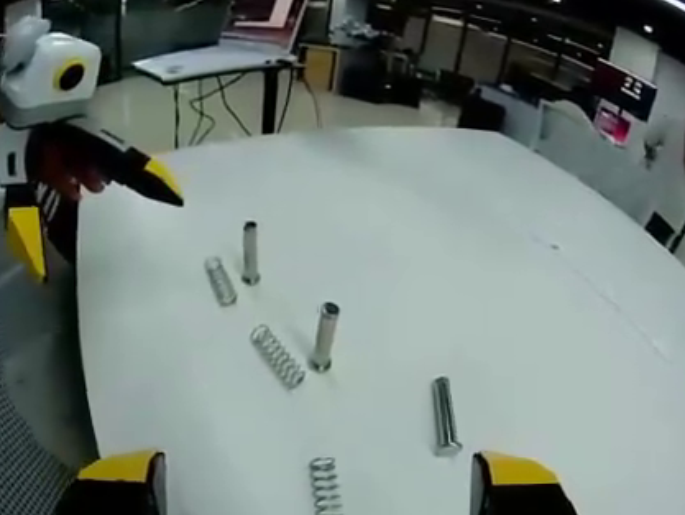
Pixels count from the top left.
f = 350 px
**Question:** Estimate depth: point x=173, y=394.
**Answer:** Somewhere near 20.3 centimetres.

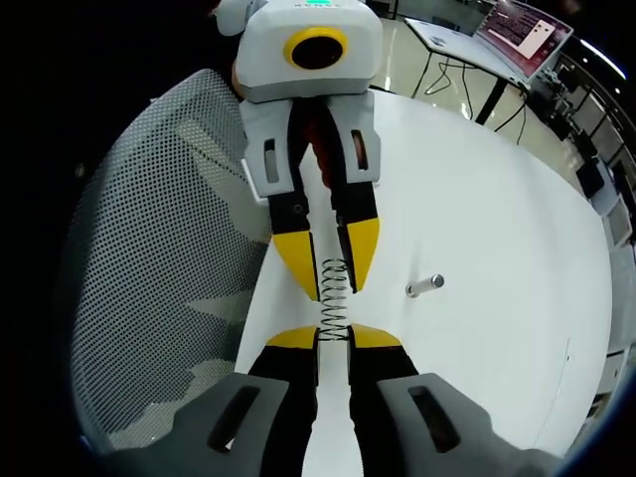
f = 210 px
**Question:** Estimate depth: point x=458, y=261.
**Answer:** Somewhere near 21.6 centimetres.

